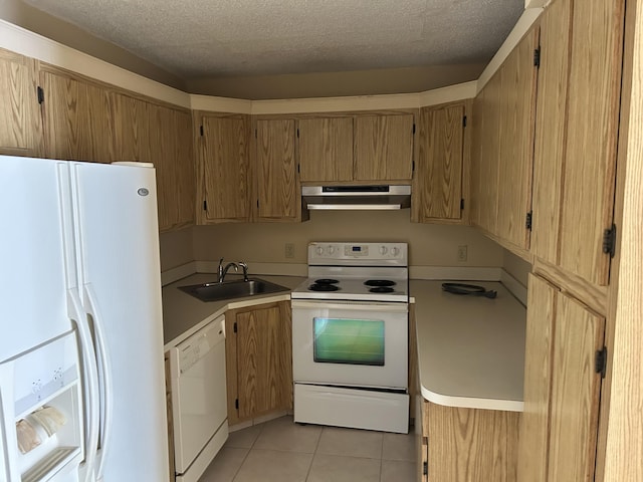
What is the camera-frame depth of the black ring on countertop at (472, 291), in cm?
297.9
